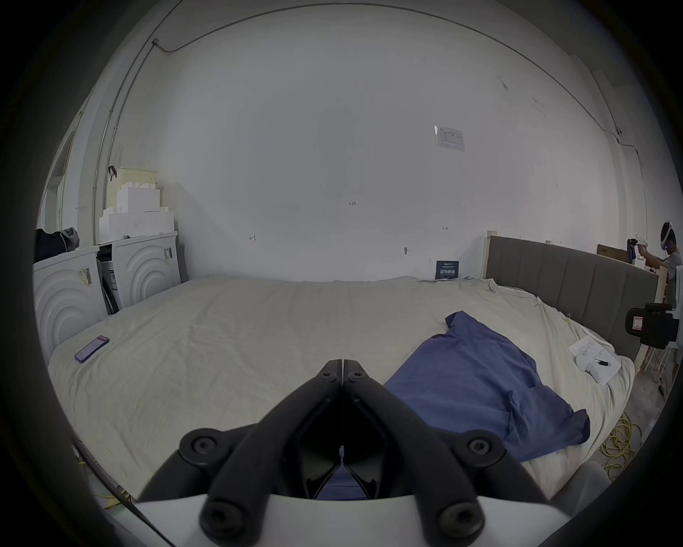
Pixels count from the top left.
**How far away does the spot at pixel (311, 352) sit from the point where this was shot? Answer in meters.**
0.491 m

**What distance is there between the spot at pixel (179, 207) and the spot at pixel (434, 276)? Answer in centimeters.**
195.1 cm

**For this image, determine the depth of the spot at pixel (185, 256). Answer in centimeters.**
125.6 cm

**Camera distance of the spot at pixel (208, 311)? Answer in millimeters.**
680 mm

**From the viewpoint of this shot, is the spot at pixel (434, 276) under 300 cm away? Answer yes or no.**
Yes

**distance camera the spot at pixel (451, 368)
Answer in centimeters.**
39.7 cm

